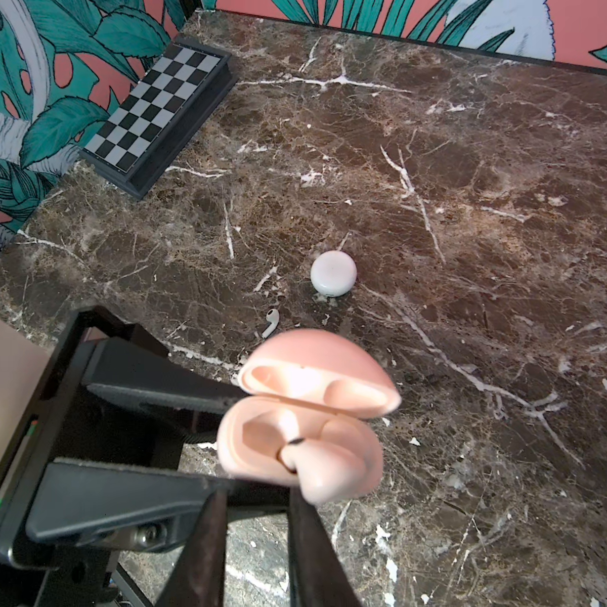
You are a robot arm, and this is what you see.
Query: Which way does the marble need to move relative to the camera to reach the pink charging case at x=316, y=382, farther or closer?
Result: Closer.
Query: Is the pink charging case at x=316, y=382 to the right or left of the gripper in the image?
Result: Right.
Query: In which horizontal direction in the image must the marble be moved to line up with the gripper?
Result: Left.
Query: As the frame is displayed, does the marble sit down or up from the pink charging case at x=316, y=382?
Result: Up.
